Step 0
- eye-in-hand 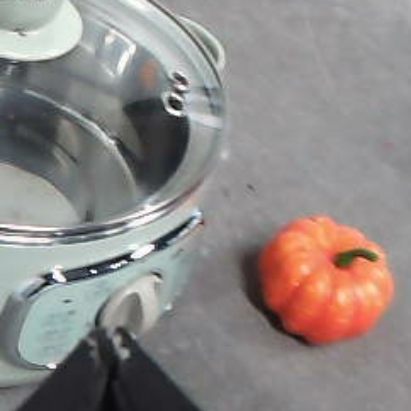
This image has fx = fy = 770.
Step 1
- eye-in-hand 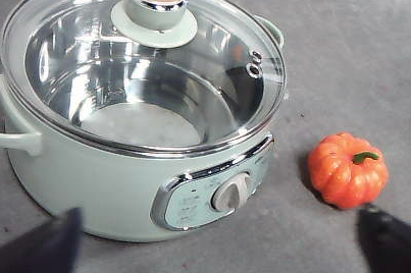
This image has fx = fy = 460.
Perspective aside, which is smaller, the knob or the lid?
knob
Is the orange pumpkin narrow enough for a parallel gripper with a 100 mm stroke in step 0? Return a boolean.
True
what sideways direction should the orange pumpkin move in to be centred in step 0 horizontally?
left
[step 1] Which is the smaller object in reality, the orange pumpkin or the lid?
orange pumpkin
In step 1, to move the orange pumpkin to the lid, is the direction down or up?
up
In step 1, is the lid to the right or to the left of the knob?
left
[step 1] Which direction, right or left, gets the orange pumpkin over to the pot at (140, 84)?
left
